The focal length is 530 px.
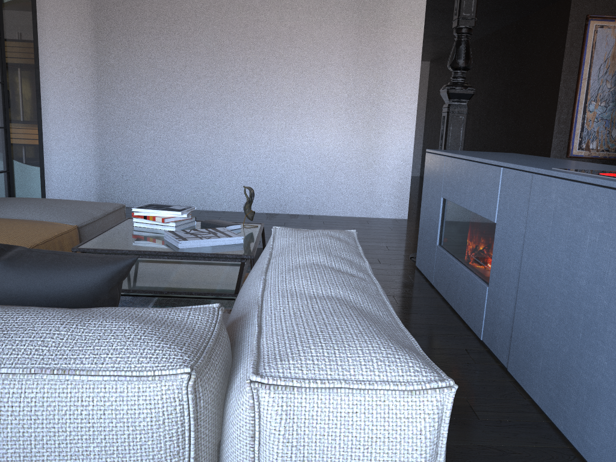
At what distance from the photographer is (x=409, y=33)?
553cm

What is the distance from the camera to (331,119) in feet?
18.6

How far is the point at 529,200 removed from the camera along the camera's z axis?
6.71 ft

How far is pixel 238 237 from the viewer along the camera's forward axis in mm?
2452

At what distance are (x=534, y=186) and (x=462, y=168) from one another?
34.2 inches

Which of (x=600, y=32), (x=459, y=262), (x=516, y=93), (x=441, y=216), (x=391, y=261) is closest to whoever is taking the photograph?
(x=459, y=262)

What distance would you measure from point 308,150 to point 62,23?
2.82 meters

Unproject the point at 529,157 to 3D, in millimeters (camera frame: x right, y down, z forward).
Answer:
(1268, -441, 3052)

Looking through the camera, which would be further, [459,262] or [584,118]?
[584,118]

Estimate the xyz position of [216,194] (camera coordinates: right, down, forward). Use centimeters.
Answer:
(-100, -43, 581)

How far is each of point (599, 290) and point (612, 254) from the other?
119 millimetres

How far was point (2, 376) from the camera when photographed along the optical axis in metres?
0.66

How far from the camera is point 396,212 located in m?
5.90

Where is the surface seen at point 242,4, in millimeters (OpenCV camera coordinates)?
(-671, -2341, 5432)

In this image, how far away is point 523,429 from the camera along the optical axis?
177 cm

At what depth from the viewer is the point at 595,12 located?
5.54m

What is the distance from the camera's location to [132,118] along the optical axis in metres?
5.63

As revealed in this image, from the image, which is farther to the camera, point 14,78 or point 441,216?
point 14,78

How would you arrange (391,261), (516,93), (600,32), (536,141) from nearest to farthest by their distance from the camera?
1. (391,261)
2. (600,32)
3. (536,141)
4. (516,93)

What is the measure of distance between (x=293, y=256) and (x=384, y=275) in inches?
94.2

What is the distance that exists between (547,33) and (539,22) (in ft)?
0.96

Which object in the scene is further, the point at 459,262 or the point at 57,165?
the point at 57,165

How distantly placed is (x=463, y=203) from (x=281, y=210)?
128 inches
